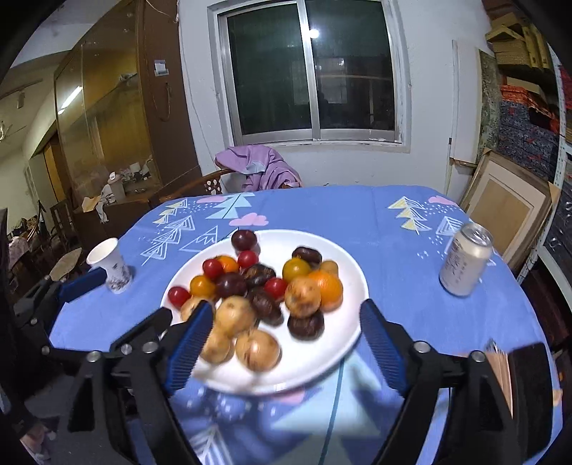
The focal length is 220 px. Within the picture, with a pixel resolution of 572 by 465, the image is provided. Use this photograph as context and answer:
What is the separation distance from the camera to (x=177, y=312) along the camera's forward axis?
9.90 inches

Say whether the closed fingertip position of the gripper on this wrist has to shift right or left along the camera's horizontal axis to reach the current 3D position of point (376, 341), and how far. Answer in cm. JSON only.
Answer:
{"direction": "right", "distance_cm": 3.8}

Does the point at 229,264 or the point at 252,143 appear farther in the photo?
the point at 252,143

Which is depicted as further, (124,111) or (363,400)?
(124,111)

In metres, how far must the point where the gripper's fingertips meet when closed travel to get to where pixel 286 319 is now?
0.13

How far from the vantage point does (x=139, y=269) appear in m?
0.37

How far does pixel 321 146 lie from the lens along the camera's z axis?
123.2 cm

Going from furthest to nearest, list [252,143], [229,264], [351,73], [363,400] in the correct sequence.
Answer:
[252,143] > [351,73] > [229,264] > [363,400]

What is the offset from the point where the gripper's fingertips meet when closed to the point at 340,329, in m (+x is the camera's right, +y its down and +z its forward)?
(0.056, 0.055, 0.091)

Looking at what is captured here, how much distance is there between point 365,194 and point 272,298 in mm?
388

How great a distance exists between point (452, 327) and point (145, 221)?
71.6 cm

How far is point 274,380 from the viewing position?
0.18m

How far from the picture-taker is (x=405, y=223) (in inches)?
15.49

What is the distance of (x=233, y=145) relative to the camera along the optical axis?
1384mm

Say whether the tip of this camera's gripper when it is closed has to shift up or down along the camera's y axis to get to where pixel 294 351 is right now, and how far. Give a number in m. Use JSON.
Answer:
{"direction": "down", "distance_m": 0.077}

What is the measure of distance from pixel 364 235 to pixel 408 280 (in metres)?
0.12

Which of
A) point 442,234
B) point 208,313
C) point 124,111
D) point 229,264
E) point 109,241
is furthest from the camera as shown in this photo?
point 124,111

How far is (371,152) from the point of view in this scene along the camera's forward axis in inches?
46.35

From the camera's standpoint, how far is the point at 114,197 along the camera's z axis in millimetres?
1031

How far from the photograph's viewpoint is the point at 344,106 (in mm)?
1154

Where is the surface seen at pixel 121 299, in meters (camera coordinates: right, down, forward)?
(-0.296, 0.098, 0.301)

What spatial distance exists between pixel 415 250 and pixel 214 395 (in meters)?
0.36

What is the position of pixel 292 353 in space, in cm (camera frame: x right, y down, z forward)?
(0.6, 11.5, 21.2)

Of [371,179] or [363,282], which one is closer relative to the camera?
[363,282]

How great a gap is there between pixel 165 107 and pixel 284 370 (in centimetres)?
136.9

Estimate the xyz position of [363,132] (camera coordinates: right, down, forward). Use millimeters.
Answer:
(486, -706, 1214)

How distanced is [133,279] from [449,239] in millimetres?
605
